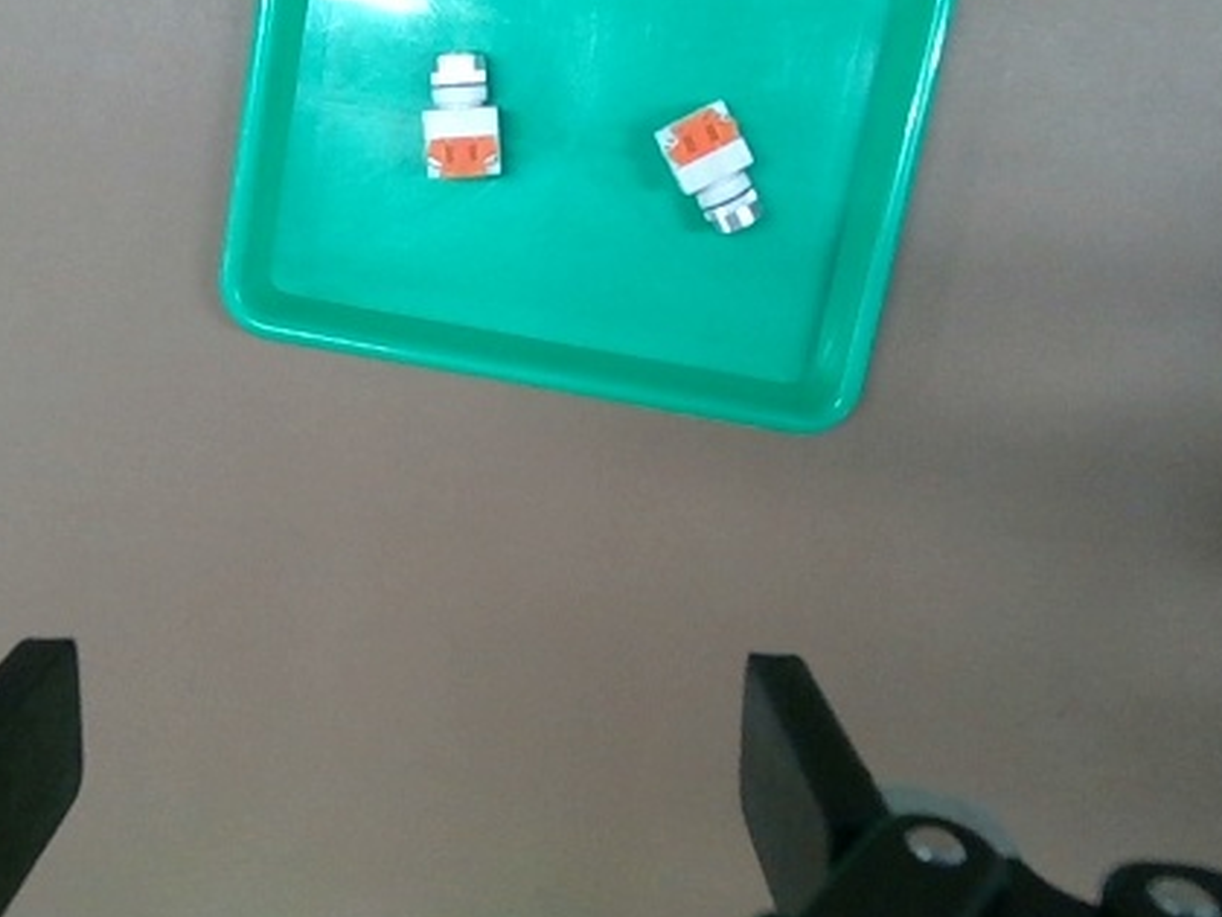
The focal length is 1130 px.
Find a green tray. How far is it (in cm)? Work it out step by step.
Position in the image: (621, 10)
Opposite edges: (251, 80), (905, 194)
Size in the image = √((905 - 251)² + (194 - 80)²) = 664 px
Physical size ≈ 33.3 cm
Depth = focal length × physical size / size in the image = 1130 × 33.3 / 664 = 56.7 cm
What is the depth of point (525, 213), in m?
0.59
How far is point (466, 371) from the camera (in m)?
0.59
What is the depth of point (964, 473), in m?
0.61
